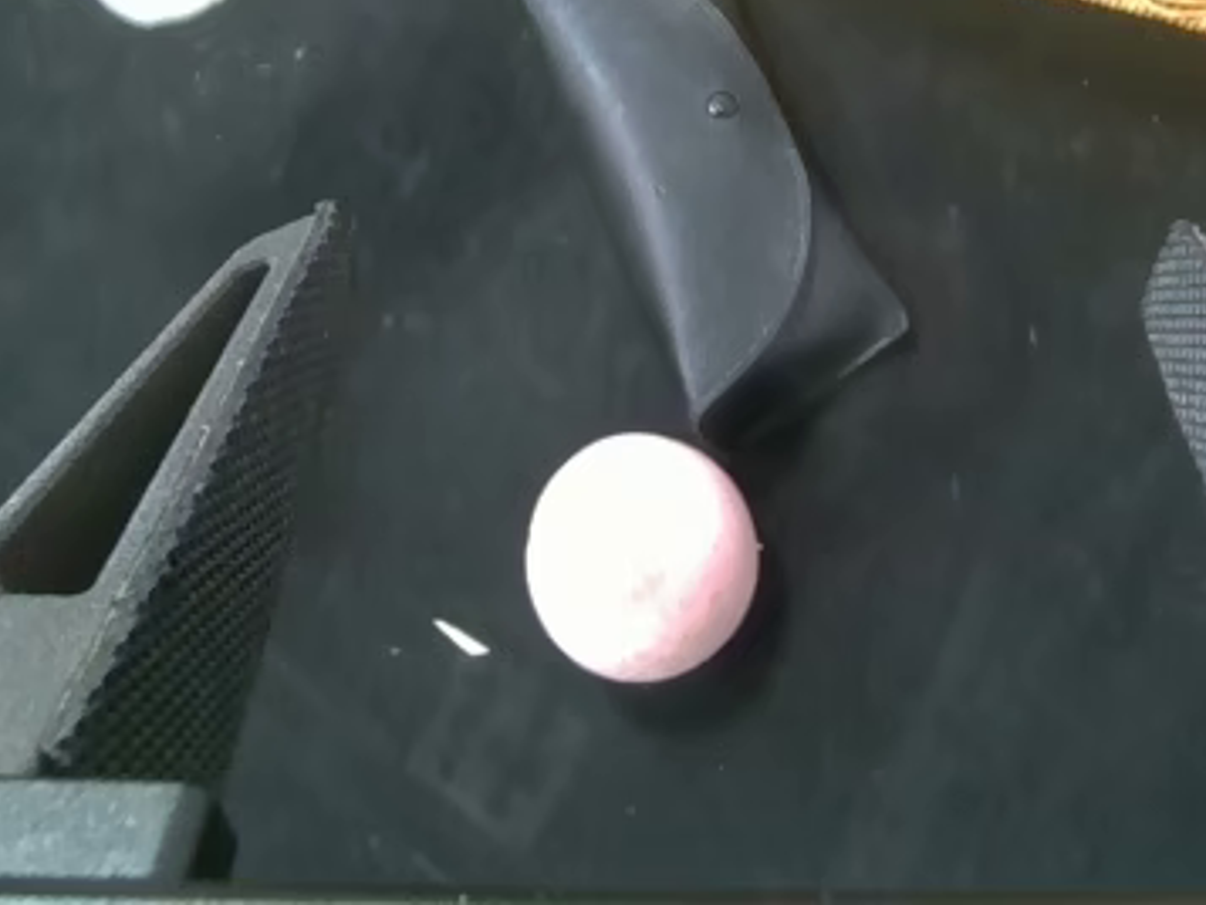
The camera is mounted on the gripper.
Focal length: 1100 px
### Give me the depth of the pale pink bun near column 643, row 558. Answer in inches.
Approximately 11.7 in

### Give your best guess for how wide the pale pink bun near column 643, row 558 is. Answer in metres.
Approximately 0.067 m

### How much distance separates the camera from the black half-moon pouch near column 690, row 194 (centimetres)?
Approximately 32.9 cm

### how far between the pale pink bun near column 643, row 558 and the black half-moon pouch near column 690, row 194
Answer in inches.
Approximately 4.2 in

